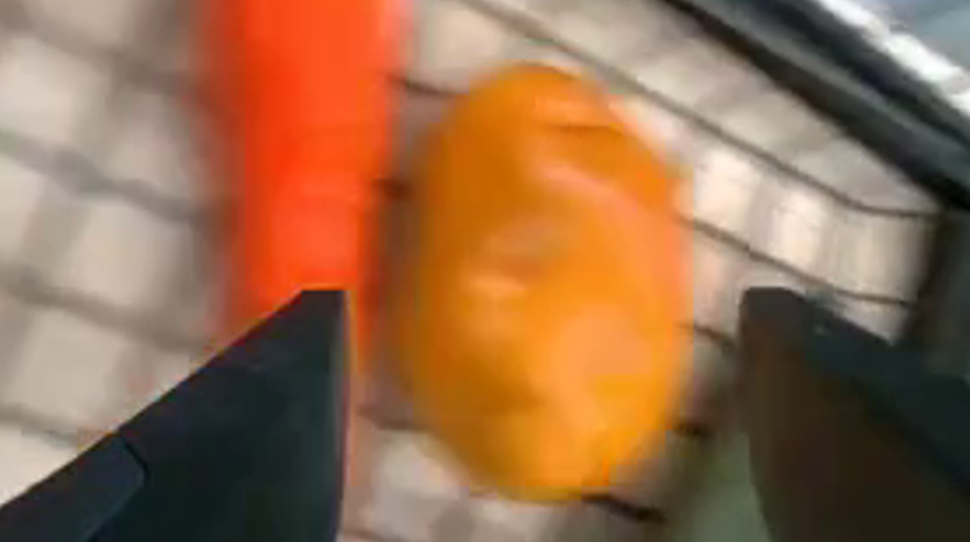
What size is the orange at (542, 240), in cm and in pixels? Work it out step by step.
True size ≈ 9.1 cm
Edge pixels: (542, 68), (542, 498)
Size in pixels = 498 - 68 = 430 px
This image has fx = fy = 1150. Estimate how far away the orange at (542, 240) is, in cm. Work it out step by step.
Distance = focal length · true size / size in pixels = 1150 · 9.1 / 430 = 24.3 cm
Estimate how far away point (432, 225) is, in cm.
23.6
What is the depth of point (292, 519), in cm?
8.3
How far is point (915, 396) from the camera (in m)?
0.081
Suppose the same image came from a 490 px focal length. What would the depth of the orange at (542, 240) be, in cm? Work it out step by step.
Distance = focal length · true size / size in pixels = 490 · 9.1 / 430 = 10.4 cm
